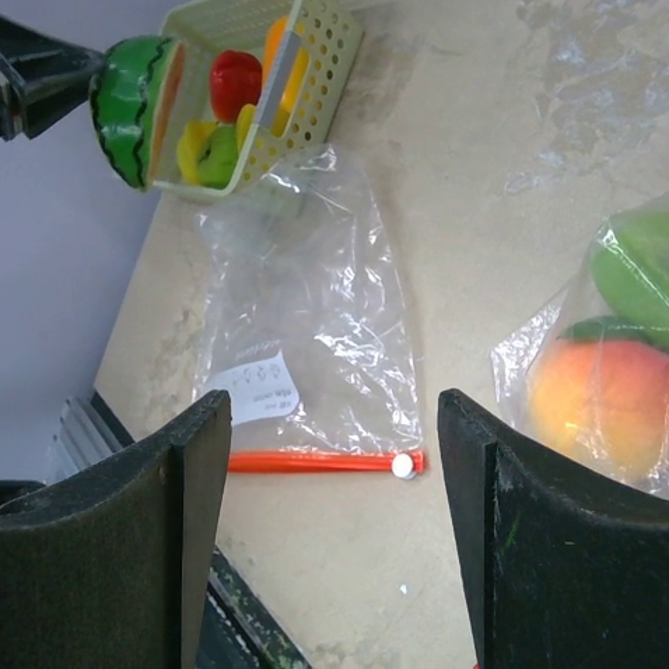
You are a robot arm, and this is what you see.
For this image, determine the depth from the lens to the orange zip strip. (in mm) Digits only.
458

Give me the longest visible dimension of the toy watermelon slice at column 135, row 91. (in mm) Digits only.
110

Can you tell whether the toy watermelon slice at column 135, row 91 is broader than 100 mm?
nope

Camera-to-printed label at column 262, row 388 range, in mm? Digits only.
491

